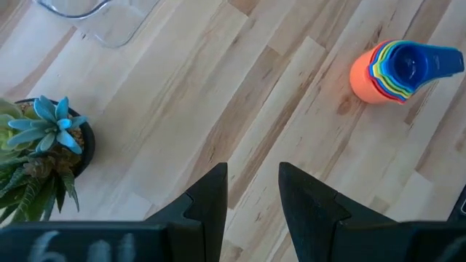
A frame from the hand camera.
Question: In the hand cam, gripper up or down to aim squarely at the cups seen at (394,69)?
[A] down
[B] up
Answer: [B] up

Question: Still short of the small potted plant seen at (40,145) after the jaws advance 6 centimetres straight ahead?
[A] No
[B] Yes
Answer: [B] Yes

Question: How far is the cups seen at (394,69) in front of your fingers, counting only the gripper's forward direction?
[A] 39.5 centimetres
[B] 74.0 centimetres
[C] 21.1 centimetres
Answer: [C] 21.1 centimetres

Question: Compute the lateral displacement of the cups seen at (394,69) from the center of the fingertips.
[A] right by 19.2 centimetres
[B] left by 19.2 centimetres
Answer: [A] right by 19.2 centimetres

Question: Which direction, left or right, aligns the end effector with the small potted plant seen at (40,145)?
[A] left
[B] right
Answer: [A] left

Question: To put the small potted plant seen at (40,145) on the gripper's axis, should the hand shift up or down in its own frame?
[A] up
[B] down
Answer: [B] down

